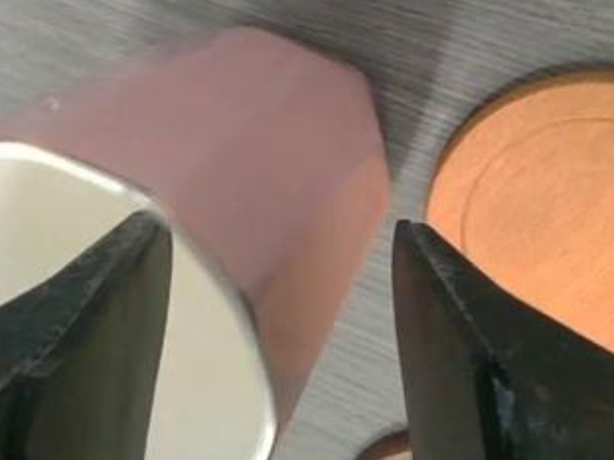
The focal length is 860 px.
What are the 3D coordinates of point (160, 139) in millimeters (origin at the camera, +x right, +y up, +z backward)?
(-25, 16, -144)

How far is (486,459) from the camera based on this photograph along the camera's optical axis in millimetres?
77

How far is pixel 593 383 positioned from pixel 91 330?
0.172 ft

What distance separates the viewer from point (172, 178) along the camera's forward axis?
136 millimetres

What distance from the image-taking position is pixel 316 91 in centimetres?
19.7

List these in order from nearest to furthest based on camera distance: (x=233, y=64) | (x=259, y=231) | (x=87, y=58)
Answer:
(x=259, y=231) < (x=233, y=64) < (x=87, y=58)

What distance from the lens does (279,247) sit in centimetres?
15.0

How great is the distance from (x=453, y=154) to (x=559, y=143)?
0.027 m

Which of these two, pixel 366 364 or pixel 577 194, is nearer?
pixel 577 194

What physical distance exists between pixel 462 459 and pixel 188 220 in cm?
6.1

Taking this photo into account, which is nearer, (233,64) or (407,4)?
(233,64)

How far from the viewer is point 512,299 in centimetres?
10.6

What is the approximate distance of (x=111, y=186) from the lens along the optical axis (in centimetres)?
13.1

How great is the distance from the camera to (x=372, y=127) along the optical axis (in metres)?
0.220

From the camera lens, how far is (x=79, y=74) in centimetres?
26.1

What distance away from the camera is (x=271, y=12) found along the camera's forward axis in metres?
0.229

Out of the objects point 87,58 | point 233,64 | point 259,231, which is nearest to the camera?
point 259,231

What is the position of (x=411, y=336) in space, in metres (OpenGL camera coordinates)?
(0.014, -0.015, -0.121)

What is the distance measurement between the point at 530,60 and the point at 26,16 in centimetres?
15.2

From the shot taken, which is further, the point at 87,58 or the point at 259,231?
the point at 87,58

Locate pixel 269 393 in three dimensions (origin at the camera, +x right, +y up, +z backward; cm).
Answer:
(-0.6, -2.6, -14.0)

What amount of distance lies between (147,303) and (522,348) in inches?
2.31

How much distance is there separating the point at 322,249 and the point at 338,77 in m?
0.060
